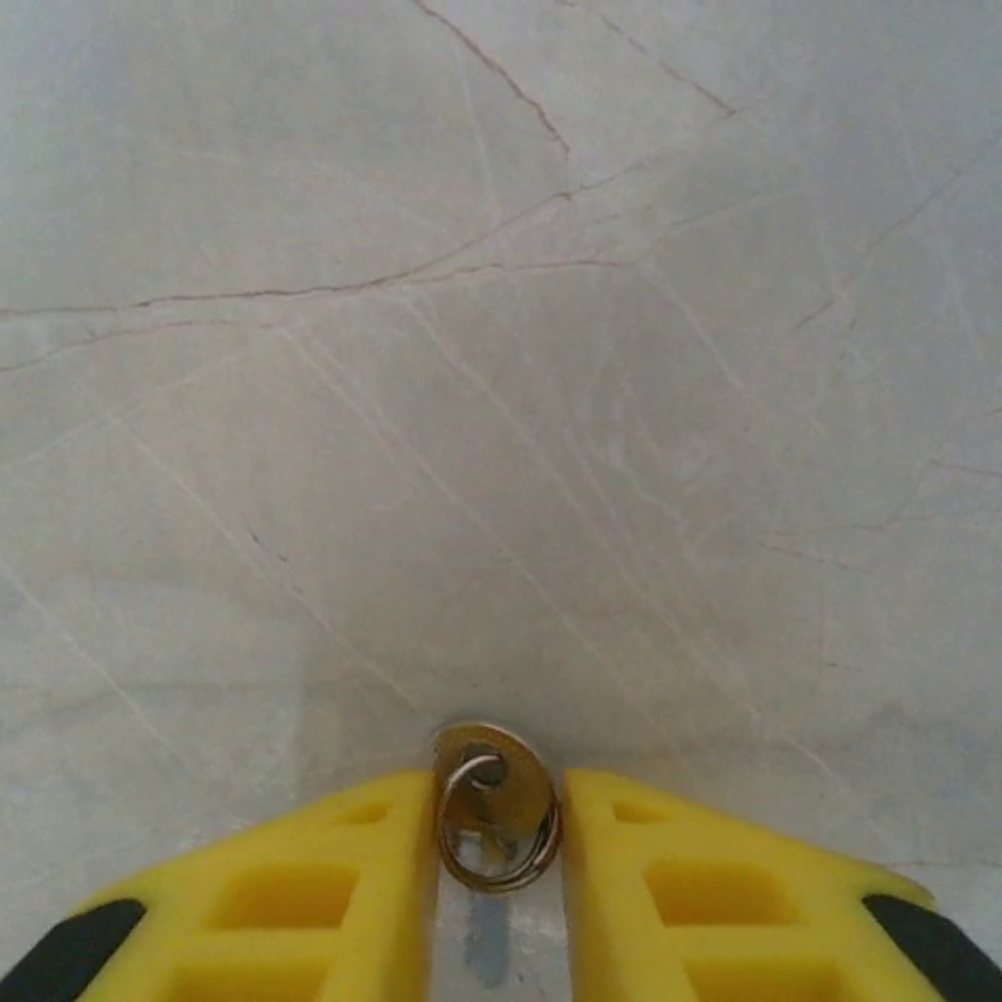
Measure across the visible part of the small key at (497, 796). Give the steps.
True span ~ 1.8 cm
Opposite edges: (497, 727), (497, 892)
Span in the image = 892 - 727 = 165 px
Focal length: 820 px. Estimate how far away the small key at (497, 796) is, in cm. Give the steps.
Distance from the camera = focal length * true span / span in the image = 820 * 1.8 / 165 = 8.9 cm
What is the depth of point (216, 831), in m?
0.099
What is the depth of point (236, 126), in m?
0.087
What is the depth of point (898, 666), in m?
0.091
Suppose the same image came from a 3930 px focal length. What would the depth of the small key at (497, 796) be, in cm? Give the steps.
Distance from the camera = focal length * true span / span in the image = 3930 * 1.8 / 165 = 42.9 cm
